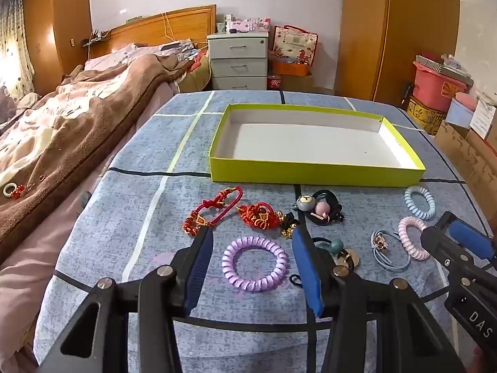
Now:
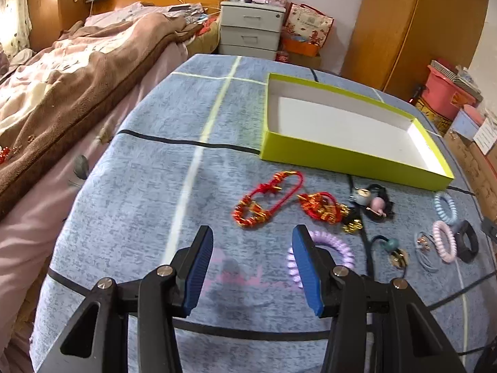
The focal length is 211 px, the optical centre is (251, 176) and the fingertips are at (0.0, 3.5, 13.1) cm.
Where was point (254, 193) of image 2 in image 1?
[200, 209]
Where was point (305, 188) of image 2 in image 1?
[249, 201]
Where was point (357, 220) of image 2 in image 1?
[293, 225]
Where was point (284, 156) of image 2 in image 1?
[232, 176]
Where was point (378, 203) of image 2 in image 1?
[322, 207]
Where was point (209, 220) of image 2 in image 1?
[166, 231]
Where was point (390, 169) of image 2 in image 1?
[345, 173]
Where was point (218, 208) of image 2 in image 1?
[174, 222]
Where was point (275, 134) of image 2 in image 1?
[219, 159]
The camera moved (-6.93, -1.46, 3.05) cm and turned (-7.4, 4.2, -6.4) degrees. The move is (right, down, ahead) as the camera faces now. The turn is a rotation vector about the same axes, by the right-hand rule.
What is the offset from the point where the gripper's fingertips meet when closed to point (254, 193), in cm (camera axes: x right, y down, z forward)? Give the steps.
Match in image 1: (200, 209)
Lens distortion: small
Without the rotation = (200, 209) rotated by (7.4, -4.2, 6.4) degrees = (182, 175)
Parallax in x = 182 - 254 = -72 px
Pixels from centre = 182 - 251 = -69 px
Depth = (focal length · move right - pixels from centre · move ahead) / parallax = (211 · (-6.93) - (-69) · 3.05) / (-72) = (-1462.23 - (-210.45)) / (-72) = -1251.78 / (-72) = 17.4 cm
Right of the camera = (x - centre x) · depth / focal length = (254 - 251) · 17.4 / 211 = 0.2 cm
Down from the camera = (y - centre y) · depth / focal length = (193 - 176) · 17.4 / 211 = 1.4 cm
Offset = (right, down, depth) - fingertips = (0.2, 1.4, 17.4) - (0.0, 3.5, 13.1) = (0.2, -2.1, 4.3) cm
Between the fingers? no
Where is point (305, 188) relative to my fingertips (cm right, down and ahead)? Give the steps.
Match in image 1: (249, 201)
Lens distortion: small
Without the rotation = (249, 201) rotated by (7.4, -4.2, 6.4) degrees = (232, 172)
Parallax in x = 232 - 305 = -73 px
Pixels from centre = 232 - 251 = -19 px
Depth = (focal length · move right - pixels from centre · move ahead) / parallax = (211 · (-6.93) - (-19) · 3.05) / (-73) = (-1462.23 - (-57.95)) / (-73) = -1404.28 / (-73) = 19.2 cm
Right of the camera ≈ 5.1 cm
Down from the camera ≈ 1.1 cm
Offset = (right, down, depth) - fingertips = (5.1, 1.1, 19.2) - (0.0, 3.5, 13.1) = (5.1, -2.4, 6.1) cm
Between the fingers? no
